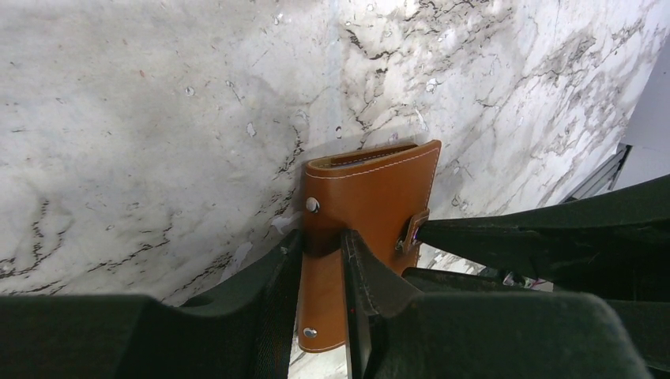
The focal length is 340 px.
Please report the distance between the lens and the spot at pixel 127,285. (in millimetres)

Close to 111 mm.

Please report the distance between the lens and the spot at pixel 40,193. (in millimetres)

Close to 86 mm.

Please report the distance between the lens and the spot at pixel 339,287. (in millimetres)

Close to 173 mm.

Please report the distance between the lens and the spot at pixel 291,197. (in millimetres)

Close to 142 mm.

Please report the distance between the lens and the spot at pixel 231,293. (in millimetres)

Close to 79 mm.

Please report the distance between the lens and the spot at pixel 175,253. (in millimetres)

Close to 117 mm.

